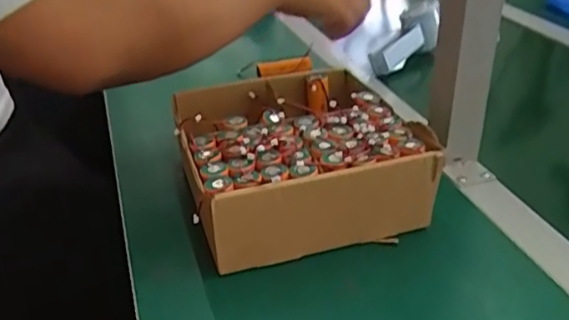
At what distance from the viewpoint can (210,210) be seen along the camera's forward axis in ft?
1.35

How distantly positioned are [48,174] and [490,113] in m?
1.05

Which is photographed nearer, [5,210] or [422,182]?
[422,182]

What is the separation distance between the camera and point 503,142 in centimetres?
143.5

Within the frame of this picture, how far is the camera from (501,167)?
1.49 m

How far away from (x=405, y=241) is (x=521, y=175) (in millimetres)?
1067

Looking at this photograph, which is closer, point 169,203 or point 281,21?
point 169,203

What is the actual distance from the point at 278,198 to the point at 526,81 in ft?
3.37

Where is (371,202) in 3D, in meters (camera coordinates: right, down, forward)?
(0.067, 0.032, 0.458)

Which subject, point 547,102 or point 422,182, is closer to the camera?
point 422,182

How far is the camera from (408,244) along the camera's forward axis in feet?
1.56

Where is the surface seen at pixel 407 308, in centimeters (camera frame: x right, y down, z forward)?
(8.4, 10.2, 41.0)

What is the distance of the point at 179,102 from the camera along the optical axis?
1.785 ft

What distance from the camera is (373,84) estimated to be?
76.5 cm

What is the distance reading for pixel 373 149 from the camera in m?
0.46

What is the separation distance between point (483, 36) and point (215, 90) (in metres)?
0.24

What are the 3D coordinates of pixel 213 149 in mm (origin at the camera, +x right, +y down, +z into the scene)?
(-55, -8, 462)

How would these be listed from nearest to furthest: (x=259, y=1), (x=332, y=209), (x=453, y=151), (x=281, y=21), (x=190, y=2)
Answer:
(x=332, y=209), (x=190, y=2), (x=453, y=151), (x=259, y=1), (x=281, y=21)

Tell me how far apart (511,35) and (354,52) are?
69.7 centimetres

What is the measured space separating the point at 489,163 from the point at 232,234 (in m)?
1.19

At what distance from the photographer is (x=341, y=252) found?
0.47 metres

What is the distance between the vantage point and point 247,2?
0.61 meters

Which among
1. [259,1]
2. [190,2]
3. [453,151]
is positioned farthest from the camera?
[259,1]
